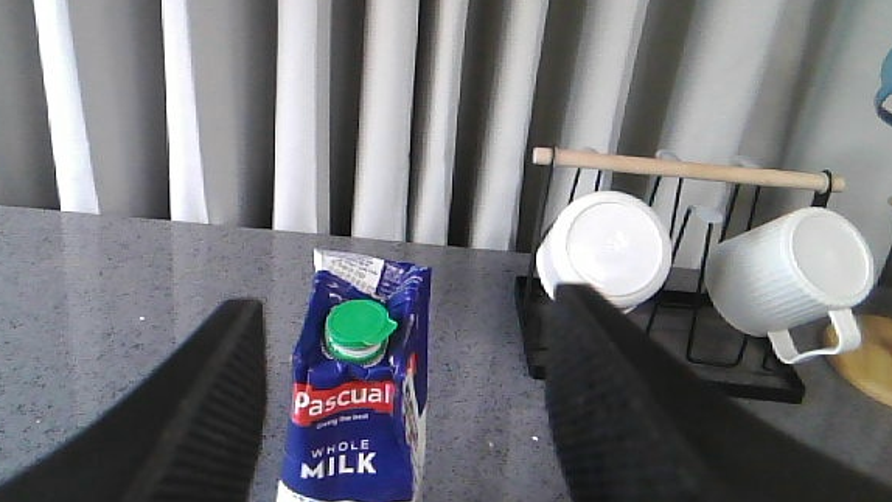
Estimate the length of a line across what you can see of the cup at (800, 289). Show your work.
Physical span: about 11.6 cm
Edge pixels: (724, 320), (872, 261)
Span in pixels = sqrt((872 - 724)^2 + (320 - 261)^2) = 159 px
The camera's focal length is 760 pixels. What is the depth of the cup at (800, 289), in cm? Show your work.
Depth = focal length * physical span / span in pixels = 760 * 11.6 / 159 = 55.4 cm
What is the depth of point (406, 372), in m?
0.362
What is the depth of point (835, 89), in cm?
73.0
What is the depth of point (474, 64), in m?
0.747
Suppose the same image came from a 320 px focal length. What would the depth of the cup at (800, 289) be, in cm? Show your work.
Depth = focal length * physical span / span in pixels = 320 * 11.6 / 159 = 23.3 cm
